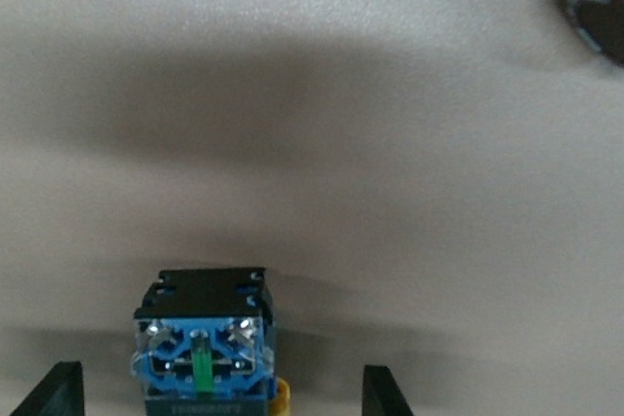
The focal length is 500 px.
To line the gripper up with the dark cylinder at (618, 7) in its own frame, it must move 10.6 cm up.
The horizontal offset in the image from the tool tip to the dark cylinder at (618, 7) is 8.6 cm right.
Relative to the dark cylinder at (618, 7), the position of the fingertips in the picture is lower.
